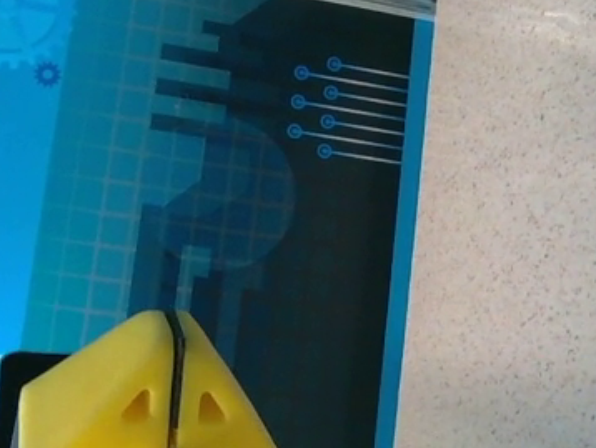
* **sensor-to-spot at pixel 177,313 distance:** 121mm
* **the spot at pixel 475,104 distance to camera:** 636mm
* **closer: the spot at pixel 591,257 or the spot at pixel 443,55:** The spot at pixel 591,257
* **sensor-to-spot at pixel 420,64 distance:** 820mm
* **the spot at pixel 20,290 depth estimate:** 691mm
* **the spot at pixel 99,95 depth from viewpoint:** 745mm
